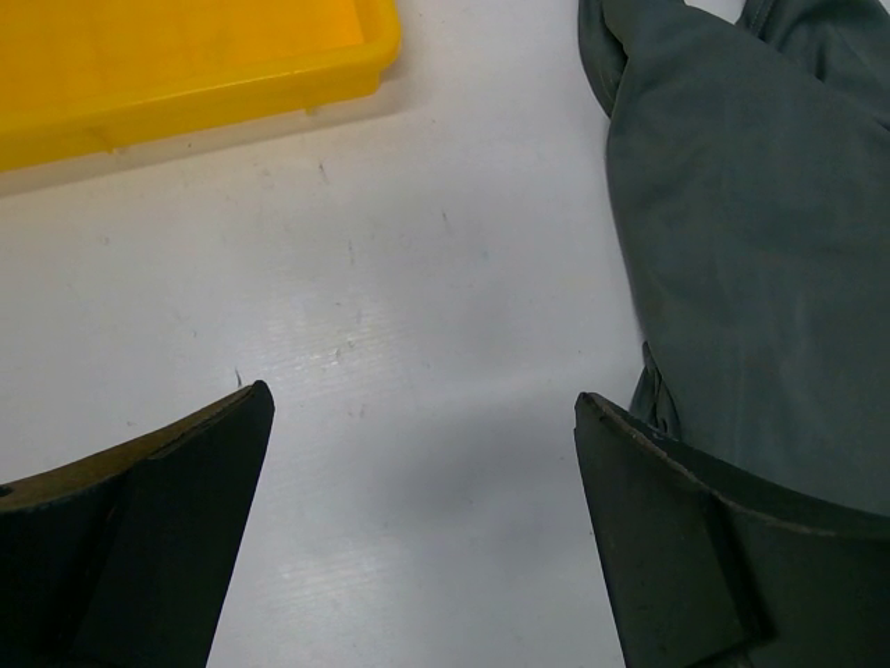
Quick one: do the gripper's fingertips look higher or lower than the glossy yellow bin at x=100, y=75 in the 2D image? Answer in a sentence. The gripper's fingertips are lower in the 2D image.
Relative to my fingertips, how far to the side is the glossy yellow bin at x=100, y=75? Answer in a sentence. The side-to-side move that centers the gripper on the glossy yellow bin at x=100, y=75 is 0.218 meters left.
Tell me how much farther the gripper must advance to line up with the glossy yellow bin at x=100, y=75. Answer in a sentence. Measured along the approach axis, the fingertips are short of the glossy yellow bin at x=100, y=75 by 0.266 meters.
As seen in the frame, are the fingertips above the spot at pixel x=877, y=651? Yes.
